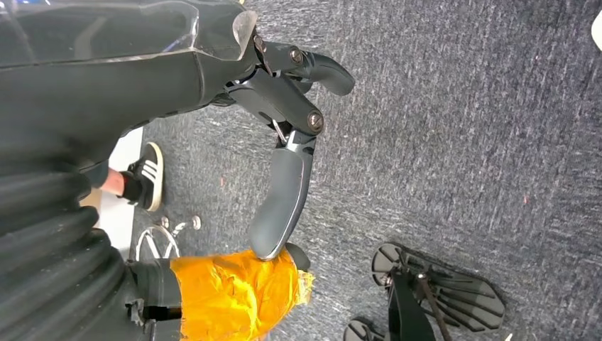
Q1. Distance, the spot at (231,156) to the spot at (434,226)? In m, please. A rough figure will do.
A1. 0.54 m

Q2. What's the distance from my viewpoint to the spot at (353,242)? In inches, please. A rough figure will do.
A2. 23 in

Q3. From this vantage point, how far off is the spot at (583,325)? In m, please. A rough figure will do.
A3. 0.39 m

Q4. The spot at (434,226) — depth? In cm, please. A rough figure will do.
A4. 50 cm

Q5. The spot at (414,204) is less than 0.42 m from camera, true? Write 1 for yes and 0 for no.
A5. 0

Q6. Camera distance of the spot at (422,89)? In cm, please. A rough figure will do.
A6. 51 cm

